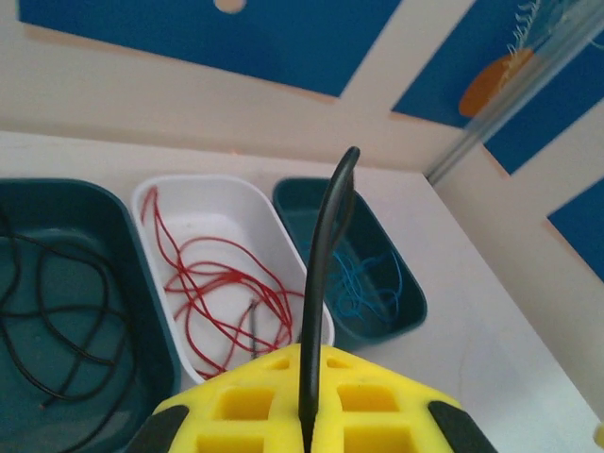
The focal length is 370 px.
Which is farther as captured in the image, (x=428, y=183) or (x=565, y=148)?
(x=428, y=183)

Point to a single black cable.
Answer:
[326, 246]

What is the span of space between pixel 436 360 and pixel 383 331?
96 millimetres

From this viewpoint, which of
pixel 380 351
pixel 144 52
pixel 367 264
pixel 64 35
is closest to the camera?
pixel 64 35

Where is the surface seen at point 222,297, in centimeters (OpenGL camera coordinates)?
(-9.0, -8.0, -41.5)

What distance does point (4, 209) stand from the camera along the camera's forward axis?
1.046 ft

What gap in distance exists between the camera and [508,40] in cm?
64.2

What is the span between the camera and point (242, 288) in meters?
0.435

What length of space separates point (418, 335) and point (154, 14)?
1.712 feet

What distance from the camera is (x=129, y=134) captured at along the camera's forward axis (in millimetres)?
498

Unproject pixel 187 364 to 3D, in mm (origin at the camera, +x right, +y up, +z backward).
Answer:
(-90, -109, -290)

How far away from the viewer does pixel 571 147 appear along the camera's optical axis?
699mm

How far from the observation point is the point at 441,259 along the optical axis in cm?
68.7

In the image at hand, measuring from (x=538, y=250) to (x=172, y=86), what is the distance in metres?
0.735

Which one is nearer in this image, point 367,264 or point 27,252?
point 27,252

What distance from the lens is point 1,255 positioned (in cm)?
33.0

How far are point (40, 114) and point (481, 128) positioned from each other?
0.807 meters

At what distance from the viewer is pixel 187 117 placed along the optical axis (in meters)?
0.515
